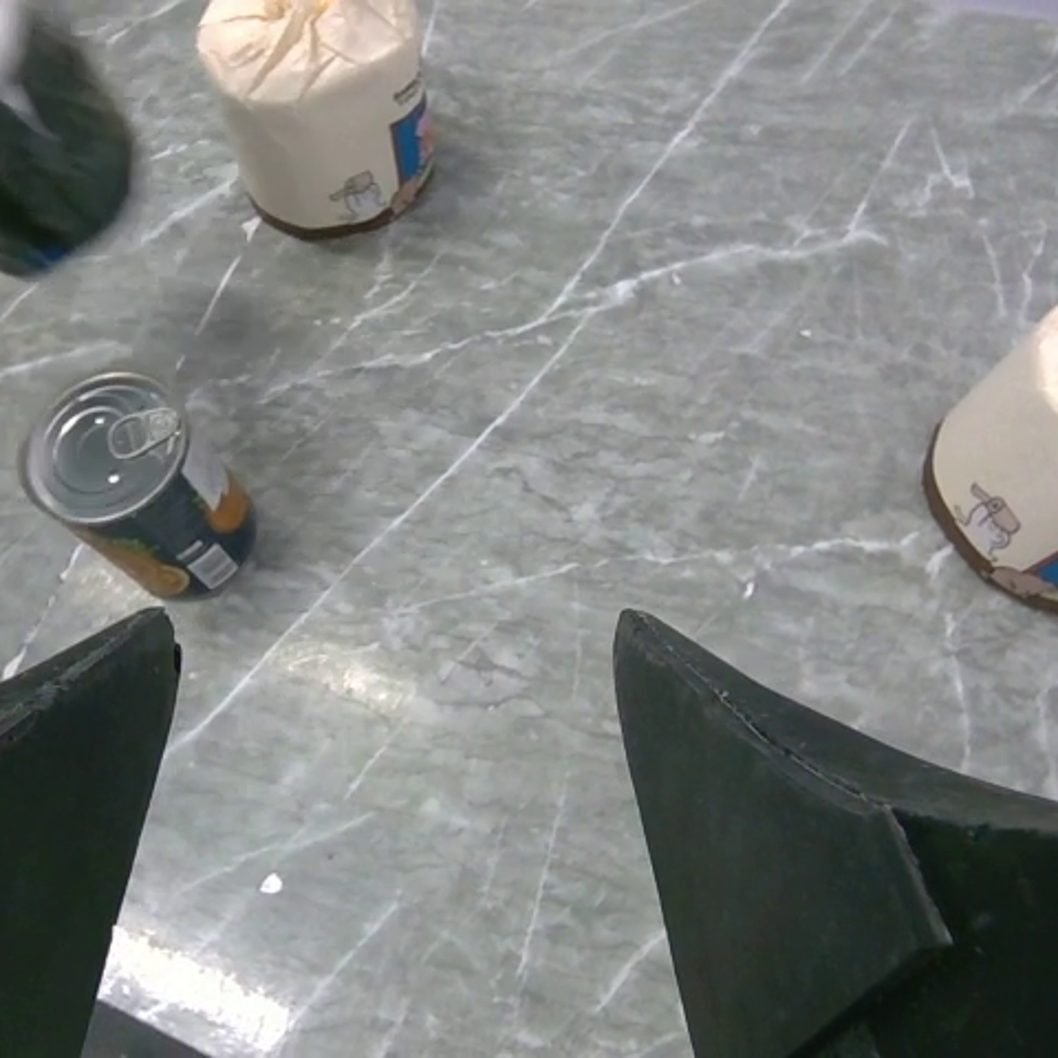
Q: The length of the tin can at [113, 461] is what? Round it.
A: 5 inches.
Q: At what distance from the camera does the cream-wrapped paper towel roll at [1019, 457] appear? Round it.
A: 14 inches.
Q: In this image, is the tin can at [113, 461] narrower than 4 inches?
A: Yes.
